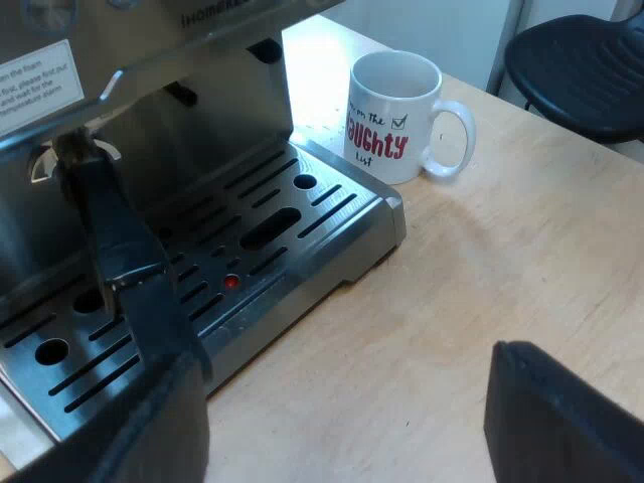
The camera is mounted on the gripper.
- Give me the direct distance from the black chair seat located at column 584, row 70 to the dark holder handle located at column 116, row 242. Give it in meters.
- 0.880 m
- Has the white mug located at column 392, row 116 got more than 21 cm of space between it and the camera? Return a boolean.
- True
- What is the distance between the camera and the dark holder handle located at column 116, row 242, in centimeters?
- 23.3 cm
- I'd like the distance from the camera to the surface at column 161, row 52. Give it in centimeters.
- 24.9 cm
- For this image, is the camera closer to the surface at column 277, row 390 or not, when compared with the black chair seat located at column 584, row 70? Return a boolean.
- True
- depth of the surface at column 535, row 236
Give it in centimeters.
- 53.5 cm
